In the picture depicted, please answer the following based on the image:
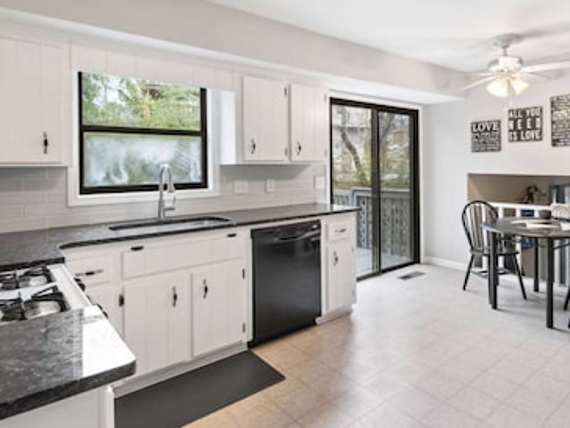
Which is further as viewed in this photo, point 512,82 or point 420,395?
point 512,82

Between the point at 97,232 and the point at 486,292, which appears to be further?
the point at 486,292

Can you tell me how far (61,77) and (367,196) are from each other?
320cm

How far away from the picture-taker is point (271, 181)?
3.86 meters

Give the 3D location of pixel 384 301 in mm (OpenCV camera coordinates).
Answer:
(999, 844, 3991)

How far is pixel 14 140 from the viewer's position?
8.43 ft

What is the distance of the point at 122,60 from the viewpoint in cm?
293

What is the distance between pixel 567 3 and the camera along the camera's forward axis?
2488mm

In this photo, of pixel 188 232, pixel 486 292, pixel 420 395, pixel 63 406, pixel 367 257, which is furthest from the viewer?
pixel 367 257

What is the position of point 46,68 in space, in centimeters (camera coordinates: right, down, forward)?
(-134, -86, 262)

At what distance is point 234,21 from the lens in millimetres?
3056

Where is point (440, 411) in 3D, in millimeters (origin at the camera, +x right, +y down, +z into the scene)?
(866, 1070, 2230)

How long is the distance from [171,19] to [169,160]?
43.0 inches

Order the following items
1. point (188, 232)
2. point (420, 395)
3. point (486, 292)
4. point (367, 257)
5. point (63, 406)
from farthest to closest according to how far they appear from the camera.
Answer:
point (367, 257) → point (486, 292) → point (188, 232) → point (420, 395) → point (63, 406)

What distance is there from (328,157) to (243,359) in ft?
6.30

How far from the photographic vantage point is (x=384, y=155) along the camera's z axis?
192 inches

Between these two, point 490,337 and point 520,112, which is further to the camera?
point 520,112

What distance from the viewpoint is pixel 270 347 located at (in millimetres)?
3239

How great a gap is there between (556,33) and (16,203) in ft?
13.8

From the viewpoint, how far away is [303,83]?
146 inches

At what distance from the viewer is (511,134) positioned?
165 inches

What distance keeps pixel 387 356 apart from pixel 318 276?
88cm

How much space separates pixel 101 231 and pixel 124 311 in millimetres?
520
